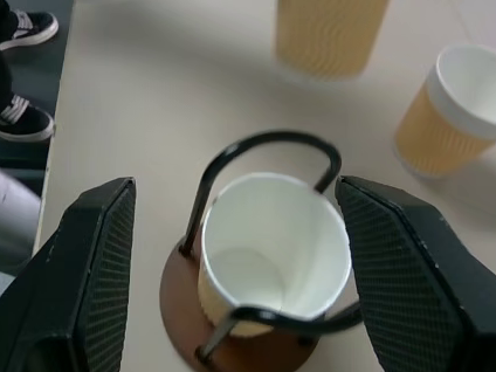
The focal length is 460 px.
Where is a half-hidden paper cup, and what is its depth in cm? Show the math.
Position in the image: (477, 97)
Edge pixels: (434, 66), (485, 149)
Span in pixels = sqrt((485 - 434)^2 + (149 - 66)^2) = 97 px
Physical span ≈ 6.7 cm
Depth = focal length * physical span / span in pixels = 460 * 6.7 / 97 = 31.8 cm
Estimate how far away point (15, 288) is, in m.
0.07
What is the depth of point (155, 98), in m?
0.38
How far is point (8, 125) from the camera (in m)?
1.20
